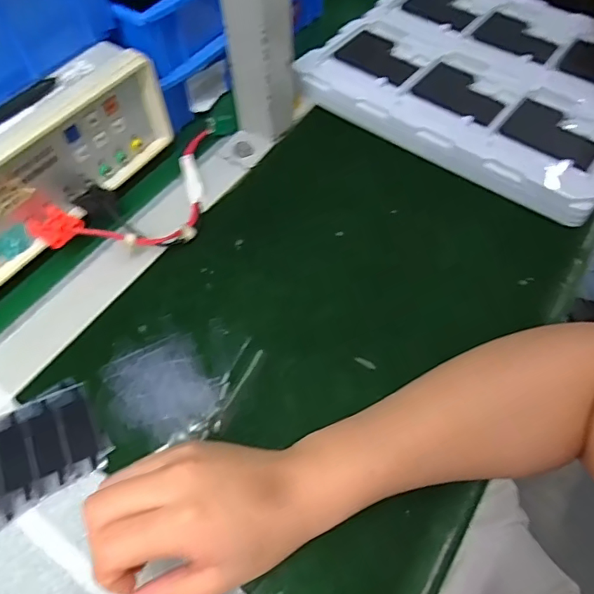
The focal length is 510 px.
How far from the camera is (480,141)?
1.504 feet

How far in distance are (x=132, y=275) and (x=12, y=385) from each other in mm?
116

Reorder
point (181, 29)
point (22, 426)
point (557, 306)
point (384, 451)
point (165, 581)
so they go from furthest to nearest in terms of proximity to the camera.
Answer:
point (181, 29), point (557, 306), point (22, 426), point (384, 451), point (165, 581)

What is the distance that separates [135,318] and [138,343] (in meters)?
0.023

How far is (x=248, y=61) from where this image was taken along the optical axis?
42.3 centimetres

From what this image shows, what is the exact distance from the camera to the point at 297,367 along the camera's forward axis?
36.6cm

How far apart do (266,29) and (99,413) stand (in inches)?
12.37

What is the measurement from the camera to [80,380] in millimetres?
370

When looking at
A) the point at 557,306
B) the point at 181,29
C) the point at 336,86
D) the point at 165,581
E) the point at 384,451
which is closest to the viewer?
the point at 165,581

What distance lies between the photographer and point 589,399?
0.278 m

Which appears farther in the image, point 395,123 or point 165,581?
point 395,123

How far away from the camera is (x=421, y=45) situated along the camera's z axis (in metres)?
0.543

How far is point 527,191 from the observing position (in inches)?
16.89

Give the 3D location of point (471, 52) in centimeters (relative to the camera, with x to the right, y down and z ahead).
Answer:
(18.4, -25.8, 52.3)

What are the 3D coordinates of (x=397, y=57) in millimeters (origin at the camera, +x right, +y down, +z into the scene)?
(109, -257, 537)

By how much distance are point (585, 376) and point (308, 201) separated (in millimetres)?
266

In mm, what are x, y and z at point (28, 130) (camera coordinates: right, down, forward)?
(-191, -119, 364)

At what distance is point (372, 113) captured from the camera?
1.576ft

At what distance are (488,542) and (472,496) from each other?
9.48 inches

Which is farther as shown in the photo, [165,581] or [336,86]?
[336,86]

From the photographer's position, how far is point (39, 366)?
37.8 centimetres

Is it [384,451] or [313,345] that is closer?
[384,451]

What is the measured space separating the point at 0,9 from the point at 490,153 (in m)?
0.393
